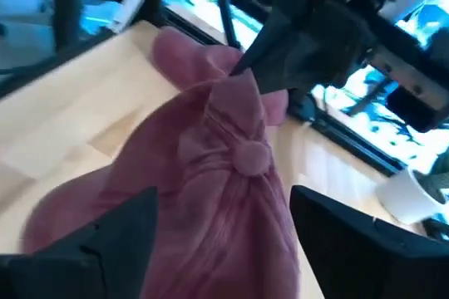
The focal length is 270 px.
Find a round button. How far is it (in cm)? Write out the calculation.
Location: (251, 161)
Edges: (233, 158), (270, 158)
Span in the image = 270 - 233 = 37 px
Real span ≈ 1.8 cm
Depth = focal length · real span / span in the image = 270 · 1.8 / 37 = 13.1 cm
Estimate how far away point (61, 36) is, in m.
1.22
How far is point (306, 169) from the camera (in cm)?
49.3
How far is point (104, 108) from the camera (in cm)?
36.1
